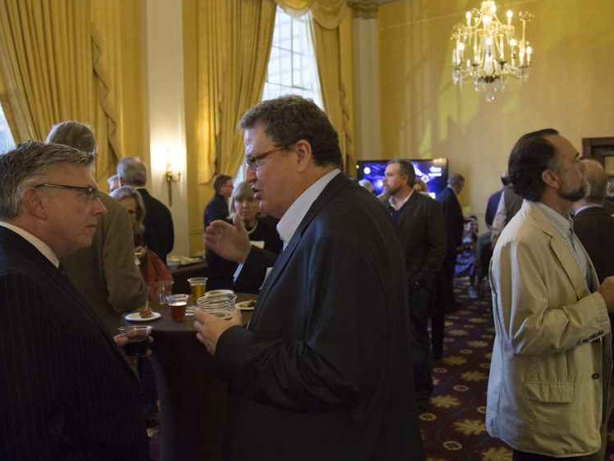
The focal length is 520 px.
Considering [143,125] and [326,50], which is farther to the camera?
[326,50]

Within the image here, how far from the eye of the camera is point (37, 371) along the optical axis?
1.19 m

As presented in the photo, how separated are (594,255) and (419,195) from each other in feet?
4.94

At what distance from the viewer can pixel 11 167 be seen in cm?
143

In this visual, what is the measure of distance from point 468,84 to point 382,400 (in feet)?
29.5

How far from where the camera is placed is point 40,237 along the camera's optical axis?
1435 millimetres

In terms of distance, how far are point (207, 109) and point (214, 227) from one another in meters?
5.54

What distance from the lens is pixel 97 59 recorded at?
580 centimetres

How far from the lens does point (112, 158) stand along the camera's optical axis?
6081 millimetres

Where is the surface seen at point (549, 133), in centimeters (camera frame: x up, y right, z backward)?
(37, 91, -190)

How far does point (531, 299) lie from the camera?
1691mm

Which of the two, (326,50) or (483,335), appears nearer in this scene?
(483,335)

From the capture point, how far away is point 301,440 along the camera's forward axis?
1161 millimetres

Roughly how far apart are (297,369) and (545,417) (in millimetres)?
1076

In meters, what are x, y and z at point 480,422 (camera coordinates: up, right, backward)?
(-1.26, 1.15, -3.41)

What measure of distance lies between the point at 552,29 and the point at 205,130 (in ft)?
19.4

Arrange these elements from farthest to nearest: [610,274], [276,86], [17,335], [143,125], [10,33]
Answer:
1. [276,86]
2. [143,125]
3. [10,33]
4. [610,274]
5. [17,335]

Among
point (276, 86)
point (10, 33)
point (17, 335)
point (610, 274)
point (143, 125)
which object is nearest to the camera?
point (17, 335)

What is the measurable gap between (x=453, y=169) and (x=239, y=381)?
29.2 ft

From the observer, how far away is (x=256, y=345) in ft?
3.89

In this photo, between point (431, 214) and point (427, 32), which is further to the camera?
point (427, 32)

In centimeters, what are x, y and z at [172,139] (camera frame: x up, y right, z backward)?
(118, -172, -667)

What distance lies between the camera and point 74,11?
18.4 feet
